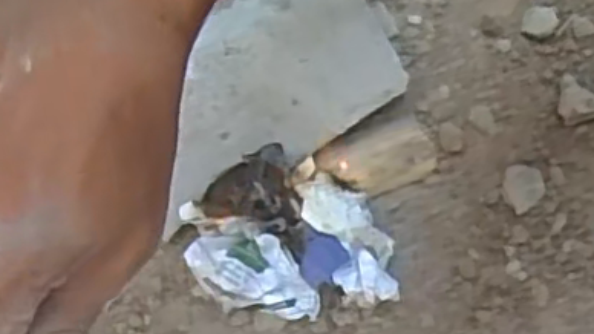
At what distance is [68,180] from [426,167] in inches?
15.52

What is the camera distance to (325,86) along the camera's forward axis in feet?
1.895

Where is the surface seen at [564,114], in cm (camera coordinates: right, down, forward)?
(18.2, -3.6, 60.3)

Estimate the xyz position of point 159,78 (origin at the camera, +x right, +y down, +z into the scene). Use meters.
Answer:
(-0.039, -0.025, 0.252)

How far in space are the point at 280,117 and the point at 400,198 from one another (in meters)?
0.100

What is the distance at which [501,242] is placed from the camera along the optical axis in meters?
0.590

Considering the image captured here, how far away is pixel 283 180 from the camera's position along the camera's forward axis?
1.847 ft

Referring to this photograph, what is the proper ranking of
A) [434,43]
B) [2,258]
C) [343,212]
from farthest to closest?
[434,43] > [343,212] > [2,258]

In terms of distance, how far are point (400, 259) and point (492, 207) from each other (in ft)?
0.233

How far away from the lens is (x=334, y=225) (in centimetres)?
54.6

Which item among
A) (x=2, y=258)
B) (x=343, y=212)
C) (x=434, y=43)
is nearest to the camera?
(x=2, y=258)

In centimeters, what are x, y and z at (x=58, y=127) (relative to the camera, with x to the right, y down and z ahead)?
(-6.3, -1.0, 23.5)

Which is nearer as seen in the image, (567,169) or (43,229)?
(43,229)

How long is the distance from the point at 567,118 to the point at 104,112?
436 millimetres

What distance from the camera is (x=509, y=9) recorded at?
2.087ft

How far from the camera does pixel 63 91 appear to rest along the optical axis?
0.239 meters

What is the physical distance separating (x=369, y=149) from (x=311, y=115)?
0.049m

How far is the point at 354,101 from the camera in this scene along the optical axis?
23.03 inches

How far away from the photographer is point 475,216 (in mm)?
596

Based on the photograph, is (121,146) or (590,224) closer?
(121,146)

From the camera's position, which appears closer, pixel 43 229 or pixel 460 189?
pixel 43 229

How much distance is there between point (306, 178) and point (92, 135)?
1.077 feet

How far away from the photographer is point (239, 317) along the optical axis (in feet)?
1.919
